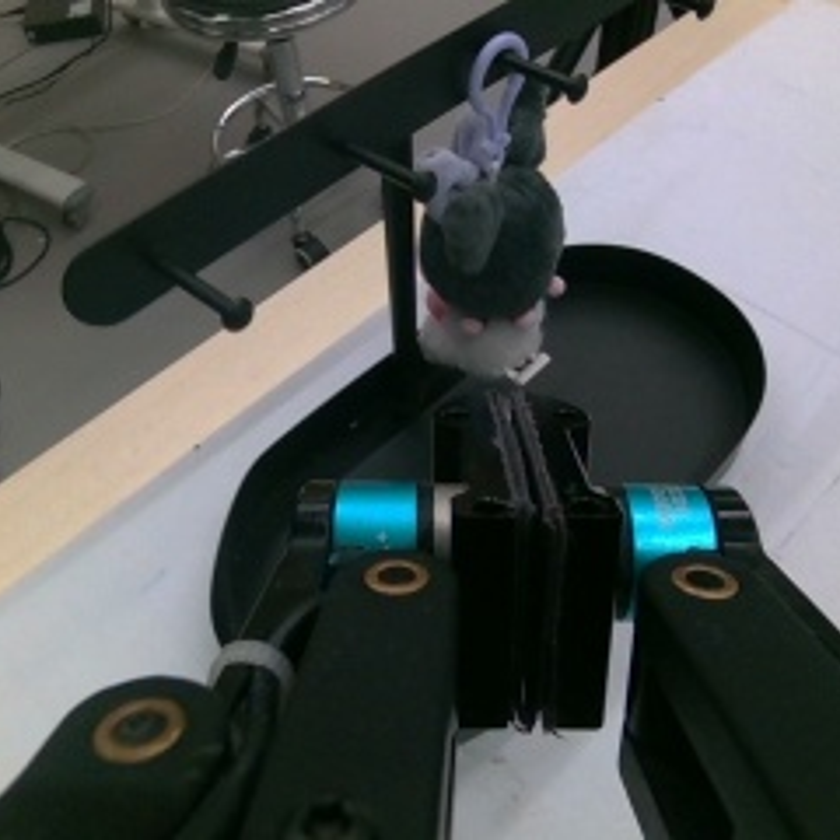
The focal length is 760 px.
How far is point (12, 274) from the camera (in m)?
1.398
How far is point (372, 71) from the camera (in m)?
1.709
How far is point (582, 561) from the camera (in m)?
0.083
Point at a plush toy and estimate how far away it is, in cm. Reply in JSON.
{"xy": [495, 215], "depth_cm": 26.8}
